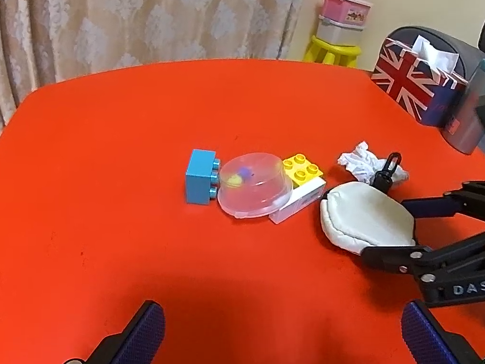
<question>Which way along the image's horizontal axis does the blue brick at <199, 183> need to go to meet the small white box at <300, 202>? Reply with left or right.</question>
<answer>right</answer>
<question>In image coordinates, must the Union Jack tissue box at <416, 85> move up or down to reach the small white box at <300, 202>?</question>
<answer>down</answer>
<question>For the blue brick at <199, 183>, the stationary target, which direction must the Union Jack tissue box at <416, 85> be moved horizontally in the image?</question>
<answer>left</answer>
